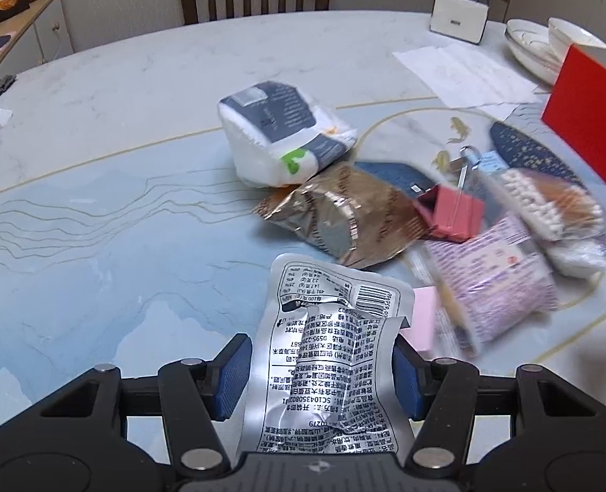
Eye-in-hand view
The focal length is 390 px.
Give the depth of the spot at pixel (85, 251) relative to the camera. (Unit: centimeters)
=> 26.1 cm
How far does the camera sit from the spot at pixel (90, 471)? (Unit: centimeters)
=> 5.1 cm
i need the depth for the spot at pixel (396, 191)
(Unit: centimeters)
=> 26.1 cm
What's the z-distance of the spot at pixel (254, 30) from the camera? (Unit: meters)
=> 0.511 m
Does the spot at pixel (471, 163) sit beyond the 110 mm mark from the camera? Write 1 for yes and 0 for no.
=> 1
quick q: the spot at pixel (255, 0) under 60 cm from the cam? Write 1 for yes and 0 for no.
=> 0
